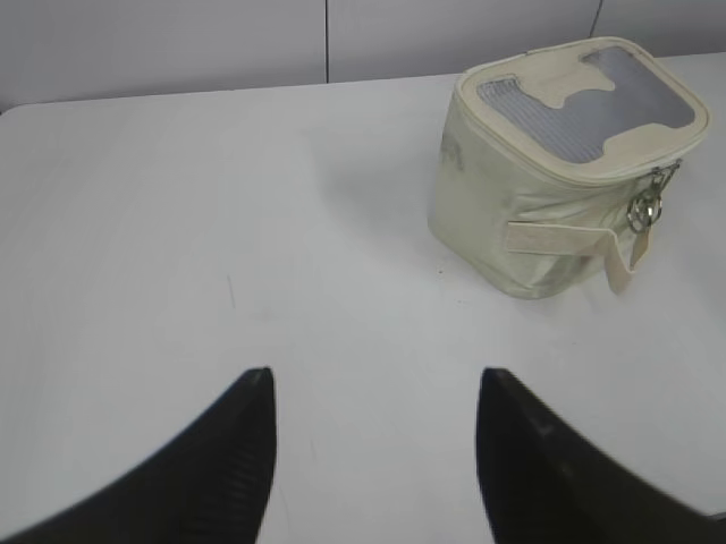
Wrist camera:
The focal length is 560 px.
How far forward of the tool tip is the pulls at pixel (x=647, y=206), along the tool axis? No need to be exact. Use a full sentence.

Ignoring sideways offset, the pulls at pixel (x=647, y=206) is ahead of the fingertips along the gripper's axis by 13 inches.

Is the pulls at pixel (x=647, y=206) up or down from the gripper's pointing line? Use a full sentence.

In the gripper's own frame, pointing straight at the pulls at pixel (x=647, y=206) requires the gripper to move down.

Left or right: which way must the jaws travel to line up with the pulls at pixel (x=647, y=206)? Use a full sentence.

Relative to the gripper, the pulls at pixel (x=647, y=206) is on the right.

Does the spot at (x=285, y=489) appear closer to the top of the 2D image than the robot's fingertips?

No.

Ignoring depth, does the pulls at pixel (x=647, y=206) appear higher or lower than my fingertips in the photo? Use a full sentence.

In the photo, the pulls at pixel (x=647, y=206) appears higher than the fingertips.

